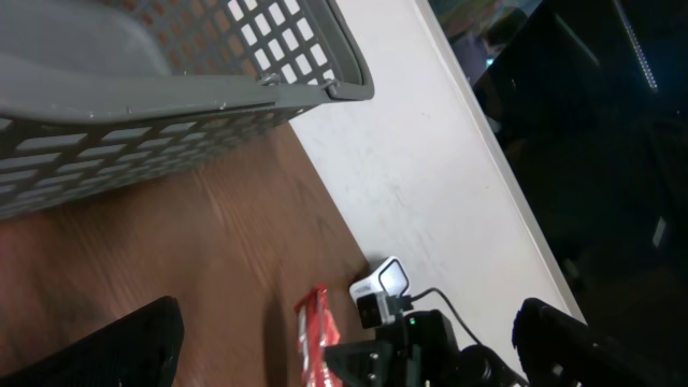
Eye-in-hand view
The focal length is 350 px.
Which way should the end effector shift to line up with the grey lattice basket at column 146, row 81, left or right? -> left
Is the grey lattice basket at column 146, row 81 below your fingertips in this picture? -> no
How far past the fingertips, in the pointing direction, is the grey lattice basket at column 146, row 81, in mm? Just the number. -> 54
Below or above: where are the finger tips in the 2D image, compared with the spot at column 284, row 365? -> above
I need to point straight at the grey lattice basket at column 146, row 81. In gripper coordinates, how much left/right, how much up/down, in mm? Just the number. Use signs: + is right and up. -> [-69, 54]
